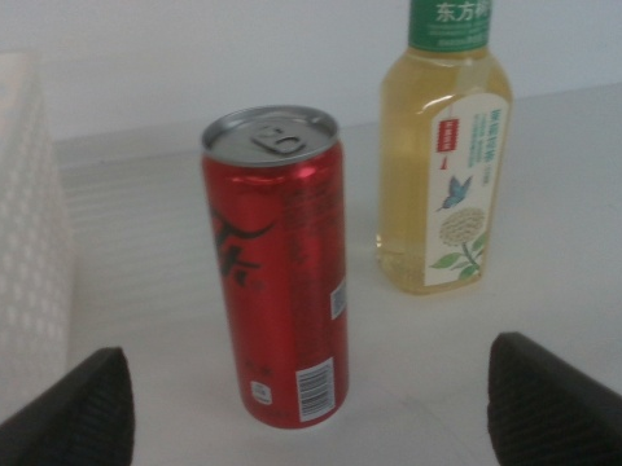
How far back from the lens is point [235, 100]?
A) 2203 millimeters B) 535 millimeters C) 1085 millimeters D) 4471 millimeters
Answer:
B)
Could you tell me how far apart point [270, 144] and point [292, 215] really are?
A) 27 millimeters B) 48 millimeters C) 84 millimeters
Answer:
A)
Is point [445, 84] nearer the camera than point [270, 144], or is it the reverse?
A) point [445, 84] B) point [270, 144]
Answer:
B)
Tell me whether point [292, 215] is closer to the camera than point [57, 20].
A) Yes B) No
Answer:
A)
